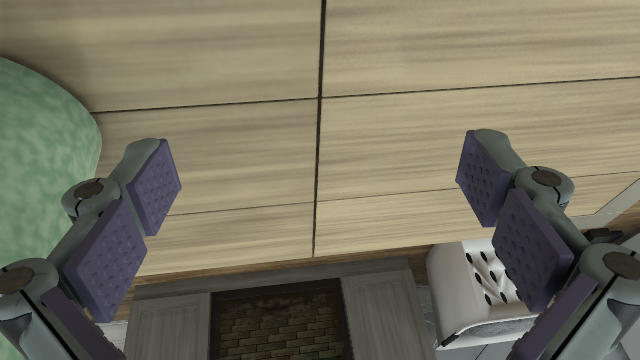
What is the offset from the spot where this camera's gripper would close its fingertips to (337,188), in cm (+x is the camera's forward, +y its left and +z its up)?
(20.0, -1.7, -1.6)

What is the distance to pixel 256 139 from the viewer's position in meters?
0.272

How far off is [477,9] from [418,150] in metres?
0.123

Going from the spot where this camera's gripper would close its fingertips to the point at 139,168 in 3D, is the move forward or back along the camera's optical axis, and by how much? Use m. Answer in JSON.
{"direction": "back", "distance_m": 0.022}

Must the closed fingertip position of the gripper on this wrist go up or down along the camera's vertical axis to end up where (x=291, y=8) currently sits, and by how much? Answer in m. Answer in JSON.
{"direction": "up", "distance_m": 0.081}

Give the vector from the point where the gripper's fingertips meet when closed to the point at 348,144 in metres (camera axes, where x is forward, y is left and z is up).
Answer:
(0.150, -0.023, 0.020)

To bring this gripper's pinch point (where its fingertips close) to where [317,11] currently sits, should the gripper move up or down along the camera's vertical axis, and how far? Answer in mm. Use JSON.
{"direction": "up", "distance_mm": 81}

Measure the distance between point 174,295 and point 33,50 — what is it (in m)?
1.559

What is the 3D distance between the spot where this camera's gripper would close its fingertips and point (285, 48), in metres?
0.101

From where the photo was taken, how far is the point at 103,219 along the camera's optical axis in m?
0.098

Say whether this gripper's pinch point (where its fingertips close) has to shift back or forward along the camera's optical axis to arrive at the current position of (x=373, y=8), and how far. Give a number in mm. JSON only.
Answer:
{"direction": "forward", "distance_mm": 60}

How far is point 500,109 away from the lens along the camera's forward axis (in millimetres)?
280

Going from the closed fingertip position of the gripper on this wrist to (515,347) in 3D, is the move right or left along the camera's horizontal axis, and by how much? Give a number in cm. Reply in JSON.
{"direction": "right", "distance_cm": 3.7}

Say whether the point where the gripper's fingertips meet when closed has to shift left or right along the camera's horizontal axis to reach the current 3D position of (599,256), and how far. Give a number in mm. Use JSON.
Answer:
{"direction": "right", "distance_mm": 63}

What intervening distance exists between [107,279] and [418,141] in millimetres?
249

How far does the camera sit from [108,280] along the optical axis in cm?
9.7

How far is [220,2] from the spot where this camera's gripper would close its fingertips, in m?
0.105

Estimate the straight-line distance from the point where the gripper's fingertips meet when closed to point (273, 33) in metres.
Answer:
0.100

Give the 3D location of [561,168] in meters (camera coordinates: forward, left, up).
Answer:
(0.363, -0.235, 0.011)

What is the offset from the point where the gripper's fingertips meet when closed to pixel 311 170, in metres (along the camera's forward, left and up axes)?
(0.172, 0.006, 0.000)
